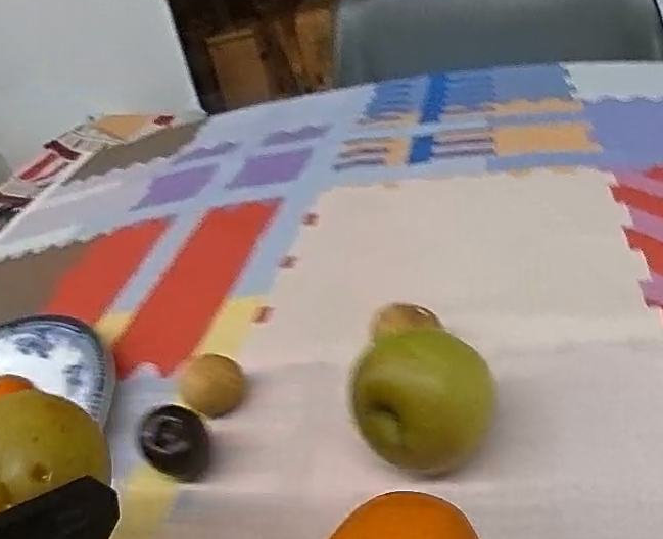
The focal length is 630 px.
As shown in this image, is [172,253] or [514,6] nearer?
[172,253]

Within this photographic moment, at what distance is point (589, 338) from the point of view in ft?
0.81

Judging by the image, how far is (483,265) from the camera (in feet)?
1.02

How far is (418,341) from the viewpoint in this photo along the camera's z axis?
19.8cm

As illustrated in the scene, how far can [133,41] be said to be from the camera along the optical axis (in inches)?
63.80

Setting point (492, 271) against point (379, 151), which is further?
point (379, 151)

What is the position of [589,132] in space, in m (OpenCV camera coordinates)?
(0.185, -0.108, 0.431)

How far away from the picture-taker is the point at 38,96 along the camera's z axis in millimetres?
1747

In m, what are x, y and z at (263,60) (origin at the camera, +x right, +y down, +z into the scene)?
(-0.159, -0.475, 1.366)

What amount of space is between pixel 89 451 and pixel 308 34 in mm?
1313

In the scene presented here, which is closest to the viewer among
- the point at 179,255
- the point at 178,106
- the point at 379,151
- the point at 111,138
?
the point at 179,255

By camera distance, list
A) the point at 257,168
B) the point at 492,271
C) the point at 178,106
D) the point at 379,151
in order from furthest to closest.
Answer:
1. the point at 178,106
2. the point at 257,168
3. the point at 379,151
4. the point at 492,271

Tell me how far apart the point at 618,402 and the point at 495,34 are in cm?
52.9

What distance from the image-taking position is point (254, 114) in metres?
0.65

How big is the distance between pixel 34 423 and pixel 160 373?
0.15m

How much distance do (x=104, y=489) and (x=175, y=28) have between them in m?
1.29

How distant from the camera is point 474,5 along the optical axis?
0.64m

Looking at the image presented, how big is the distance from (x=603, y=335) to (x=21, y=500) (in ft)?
0.73

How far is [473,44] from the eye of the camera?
0.65m

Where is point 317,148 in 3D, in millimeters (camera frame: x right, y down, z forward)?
(-13, -99, 510)

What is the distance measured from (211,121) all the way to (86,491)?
581mm

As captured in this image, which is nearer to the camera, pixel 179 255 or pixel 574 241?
pixel 574 241

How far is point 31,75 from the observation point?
1.71 m
